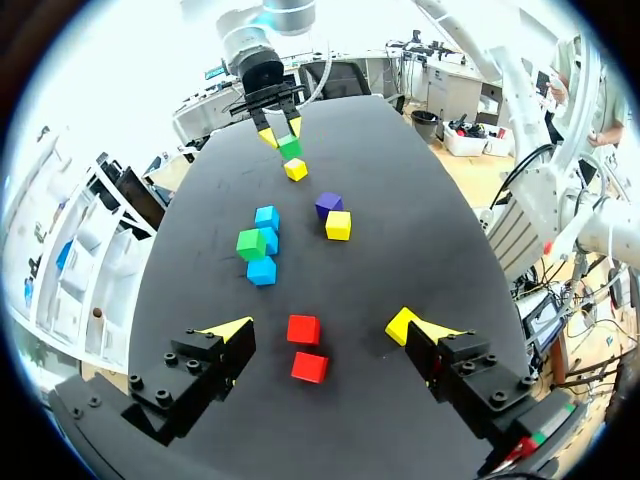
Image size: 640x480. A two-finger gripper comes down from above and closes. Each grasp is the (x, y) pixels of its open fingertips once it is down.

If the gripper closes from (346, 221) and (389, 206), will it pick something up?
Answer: No

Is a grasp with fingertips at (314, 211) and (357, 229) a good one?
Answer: Yes

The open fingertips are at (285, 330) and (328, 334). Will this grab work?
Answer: Yes

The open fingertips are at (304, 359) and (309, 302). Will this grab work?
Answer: No

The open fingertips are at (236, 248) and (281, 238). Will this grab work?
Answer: Yes

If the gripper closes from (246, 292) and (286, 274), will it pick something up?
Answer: No

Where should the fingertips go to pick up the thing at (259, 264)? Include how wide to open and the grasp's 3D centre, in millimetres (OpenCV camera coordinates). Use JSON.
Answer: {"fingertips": [[240, 261], [274, 256]], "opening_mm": 53, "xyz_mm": [-100, 20, 276]}

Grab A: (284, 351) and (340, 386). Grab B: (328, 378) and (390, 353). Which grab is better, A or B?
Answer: A

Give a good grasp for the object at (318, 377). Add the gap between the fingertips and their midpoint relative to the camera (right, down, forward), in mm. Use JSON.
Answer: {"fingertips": [[290, 361], [335, 372]], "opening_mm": 54, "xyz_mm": [-19, 140, 211]}

